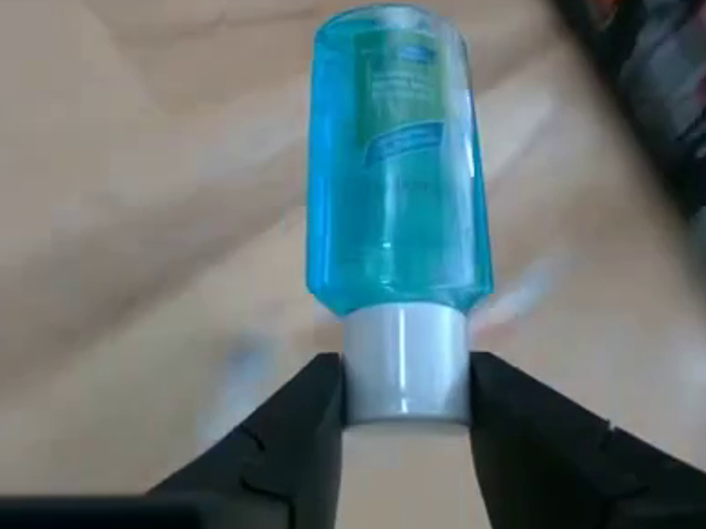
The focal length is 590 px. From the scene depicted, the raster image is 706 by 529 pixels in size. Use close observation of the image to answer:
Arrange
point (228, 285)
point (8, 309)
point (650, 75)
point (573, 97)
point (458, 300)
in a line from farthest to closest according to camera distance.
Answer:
point (650, 75), point (573, 97), point (228, 285), point (8, 309), point (458, 300)

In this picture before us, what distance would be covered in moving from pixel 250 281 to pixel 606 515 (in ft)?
0.461

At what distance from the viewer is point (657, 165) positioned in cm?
54.7

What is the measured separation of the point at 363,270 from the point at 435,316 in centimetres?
1.5

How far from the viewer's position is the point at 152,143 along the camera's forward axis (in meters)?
0.179

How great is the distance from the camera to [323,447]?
0.249ft

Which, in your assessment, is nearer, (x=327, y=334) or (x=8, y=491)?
(x=8, y=491)

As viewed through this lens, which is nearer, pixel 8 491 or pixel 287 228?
pixel 8 491

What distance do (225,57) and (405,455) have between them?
15.6 cm

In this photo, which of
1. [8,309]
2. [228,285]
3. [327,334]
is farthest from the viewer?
[327,334]

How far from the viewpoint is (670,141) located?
53.3cm

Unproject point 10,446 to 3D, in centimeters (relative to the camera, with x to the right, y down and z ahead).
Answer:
(-7.3, 3.9, 12.4)

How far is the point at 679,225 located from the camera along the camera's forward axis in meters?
0.542

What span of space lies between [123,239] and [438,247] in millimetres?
96

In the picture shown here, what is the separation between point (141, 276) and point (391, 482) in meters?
0.103

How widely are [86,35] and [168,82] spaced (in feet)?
0.089

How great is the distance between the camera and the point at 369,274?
0.337ft

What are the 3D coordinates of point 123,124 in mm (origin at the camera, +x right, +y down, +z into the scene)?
(-68, -41, 175)

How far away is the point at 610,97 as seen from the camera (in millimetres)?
541

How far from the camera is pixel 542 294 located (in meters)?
0.312

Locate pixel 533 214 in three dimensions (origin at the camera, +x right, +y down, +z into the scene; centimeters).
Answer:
(10.3, -2.9, 34.2)

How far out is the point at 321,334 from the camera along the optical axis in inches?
7.75

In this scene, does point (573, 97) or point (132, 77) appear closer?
point (132, 77)
